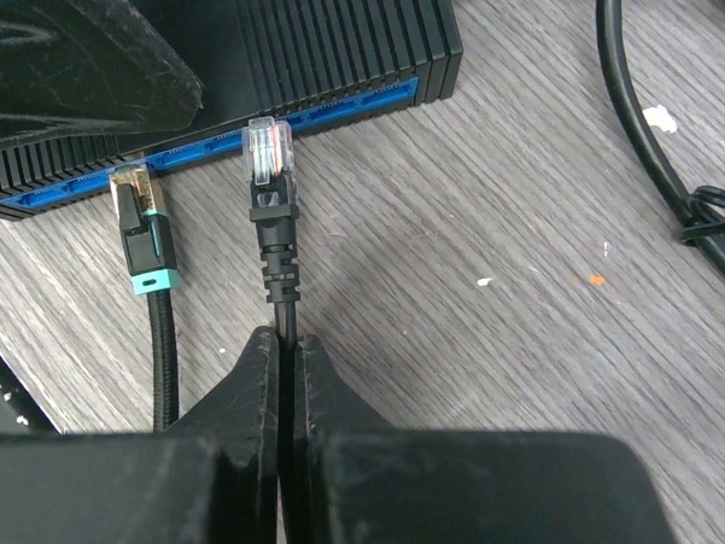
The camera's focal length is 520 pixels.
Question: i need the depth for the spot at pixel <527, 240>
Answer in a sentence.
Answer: The spot at pixel <527, 240> has a depth from the camera of 15.0 cm.

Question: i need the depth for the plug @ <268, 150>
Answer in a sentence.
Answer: The plug @ <268, 150> has a depth from the camera of 12.7 cm.

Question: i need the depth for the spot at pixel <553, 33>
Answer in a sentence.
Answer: The spot at pixel <553, 33> has a depth from the camera of 15.2 cm.

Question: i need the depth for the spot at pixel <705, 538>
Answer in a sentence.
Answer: The spot at pixel <705, 538> has a depth from the camera of 14.6 cm.

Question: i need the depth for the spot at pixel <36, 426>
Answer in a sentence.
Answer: The spot at pixel <36, 426> has a depth from the camera of 15.1 cm.

